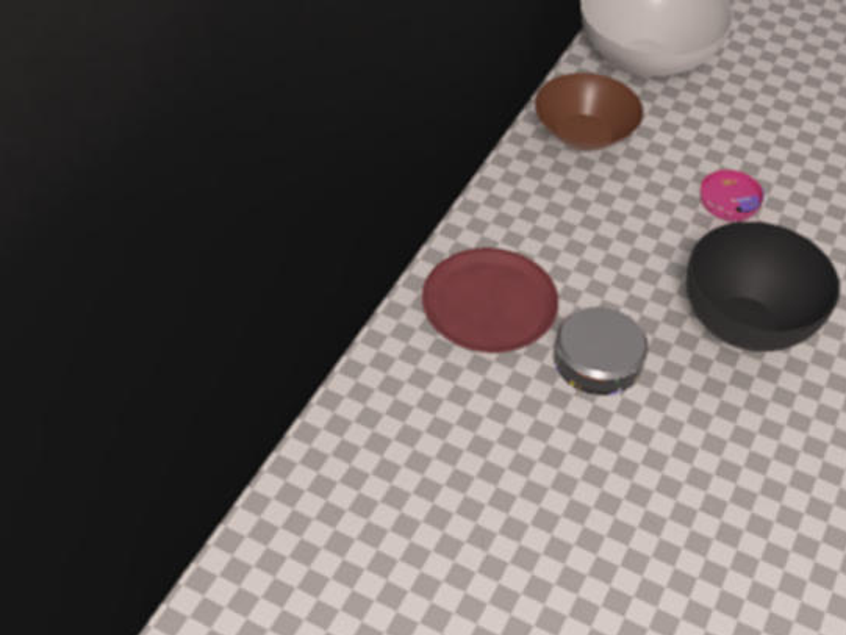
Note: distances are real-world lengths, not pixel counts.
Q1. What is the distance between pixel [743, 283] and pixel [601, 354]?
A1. 19.2 centimeters

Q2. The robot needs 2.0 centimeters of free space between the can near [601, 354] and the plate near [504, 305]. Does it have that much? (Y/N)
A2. N

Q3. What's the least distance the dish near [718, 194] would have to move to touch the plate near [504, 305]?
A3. 20.3 centimeters

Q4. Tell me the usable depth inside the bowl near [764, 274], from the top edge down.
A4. 6.6 centimeters

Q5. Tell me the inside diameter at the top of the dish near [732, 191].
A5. 6.5 centimeters

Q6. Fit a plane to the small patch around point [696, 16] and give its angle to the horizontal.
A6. 50 deg

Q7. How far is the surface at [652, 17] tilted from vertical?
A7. 52 deg

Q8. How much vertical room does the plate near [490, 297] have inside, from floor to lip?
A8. 0.9 centimeters

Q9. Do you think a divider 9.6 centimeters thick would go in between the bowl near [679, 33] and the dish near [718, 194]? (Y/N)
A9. Y

